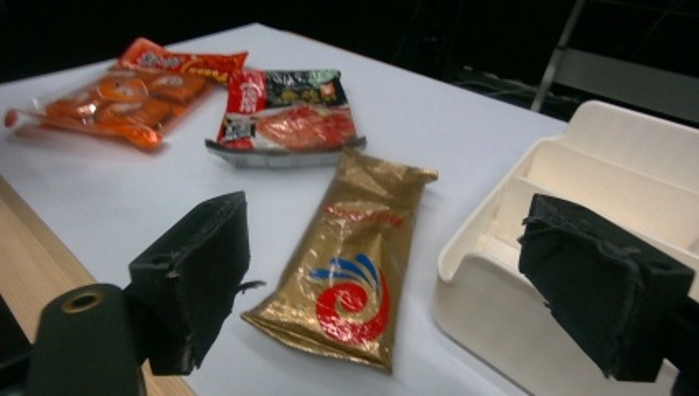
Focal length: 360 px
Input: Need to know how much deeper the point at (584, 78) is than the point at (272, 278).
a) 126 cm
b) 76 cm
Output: a
